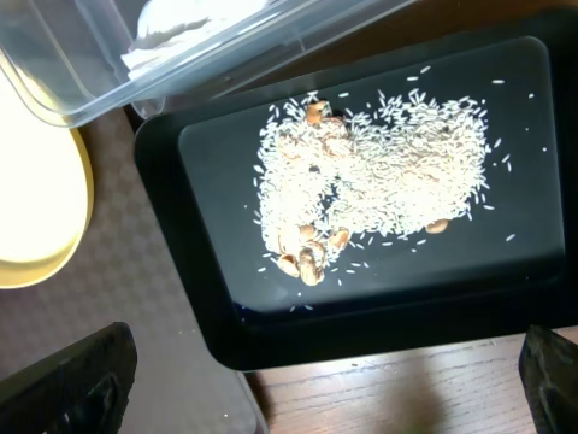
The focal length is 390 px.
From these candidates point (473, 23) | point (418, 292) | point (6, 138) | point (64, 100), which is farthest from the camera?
point (6, 138)

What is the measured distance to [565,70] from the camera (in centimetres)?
21.3

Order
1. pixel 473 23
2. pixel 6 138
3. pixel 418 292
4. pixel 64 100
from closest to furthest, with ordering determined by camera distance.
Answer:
pixel 64 100 → pixel 473 23 → pixel 418 292 → pixel 6 138

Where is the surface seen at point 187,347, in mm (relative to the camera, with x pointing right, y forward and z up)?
(-86, 341, -111)

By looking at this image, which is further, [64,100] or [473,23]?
[473,23]

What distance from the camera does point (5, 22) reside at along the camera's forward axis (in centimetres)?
18.5

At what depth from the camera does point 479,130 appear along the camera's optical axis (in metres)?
0.240

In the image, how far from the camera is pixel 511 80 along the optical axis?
8.95 inches

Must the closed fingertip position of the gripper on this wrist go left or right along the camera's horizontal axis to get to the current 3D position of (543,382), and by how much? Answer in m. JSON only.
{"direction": "right", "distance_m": 0.048}

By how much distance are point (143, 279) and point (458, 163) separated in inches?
10.08

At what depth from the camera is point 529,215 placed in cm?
25.1

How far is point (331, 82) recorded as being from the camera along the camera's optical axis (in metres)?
0.248

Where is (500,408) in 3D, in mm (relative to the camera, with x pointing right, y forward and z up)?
(174, 305, -157)

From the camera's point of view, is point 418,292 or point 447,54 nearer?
point 447,54

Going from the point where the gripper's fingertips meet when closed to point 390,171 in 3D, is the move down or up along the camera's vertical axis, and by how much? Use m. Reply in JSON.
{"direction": "up", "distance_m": 0.065}

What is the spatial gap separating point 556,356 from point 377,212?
0.197 m

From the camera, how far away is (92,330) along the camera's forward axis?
0.355 m

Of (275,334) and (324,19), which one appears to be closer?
(324,19)

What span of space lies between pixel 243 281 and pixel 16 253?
0.195 meters

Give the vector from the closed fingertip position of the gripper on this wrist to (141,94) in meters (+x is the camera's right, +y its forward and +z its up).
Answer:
(-0.075, 0.089, 0.090)

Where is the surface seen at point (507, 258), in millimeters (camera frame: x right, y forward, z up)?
(155, 264, -29)

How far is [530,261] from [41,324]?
0.407 meters

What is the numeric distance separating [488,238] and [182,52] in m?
0.234

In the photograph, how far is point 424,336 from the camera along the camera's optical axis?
26.4 centimetres

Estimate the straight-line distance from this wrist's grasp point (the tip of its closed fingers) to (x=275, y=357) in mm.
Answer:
213

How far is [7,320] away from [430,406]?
378 millimetres

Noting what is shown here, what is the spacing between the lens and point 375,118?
0.251m
